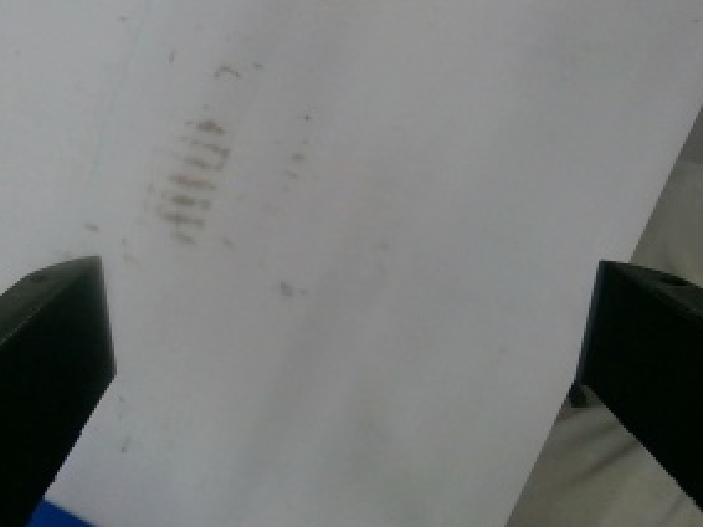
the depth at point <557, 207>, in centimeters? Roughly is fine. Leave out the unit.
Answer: 30
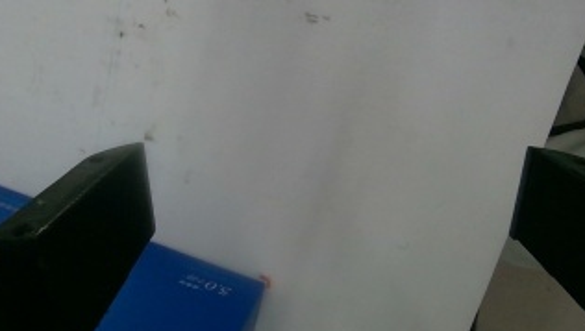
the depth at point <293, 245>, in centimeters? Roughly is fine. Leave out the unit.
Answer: 29
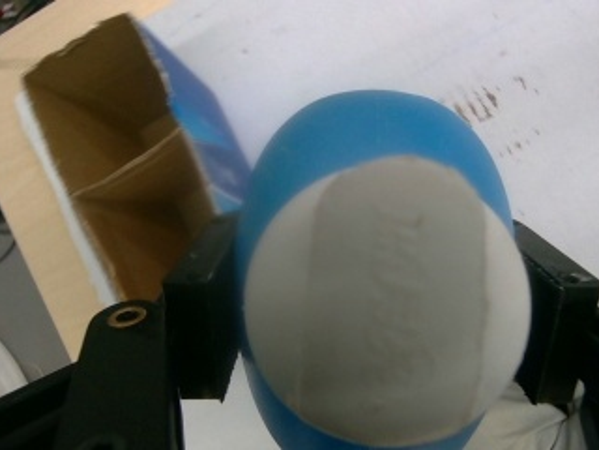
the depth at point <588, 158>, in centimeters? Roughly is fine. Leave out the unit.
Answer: 39
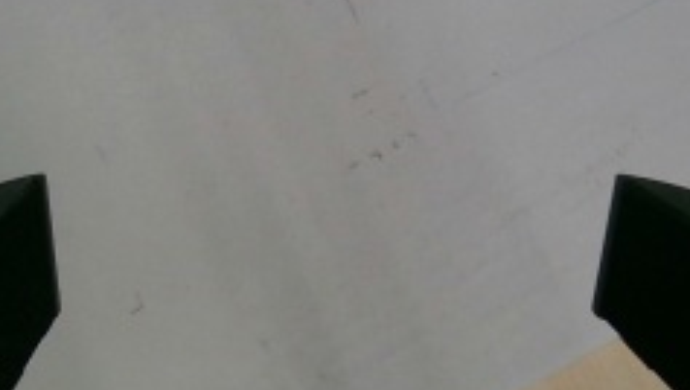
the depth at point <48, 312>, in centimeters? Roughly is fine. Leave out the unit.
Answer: 9
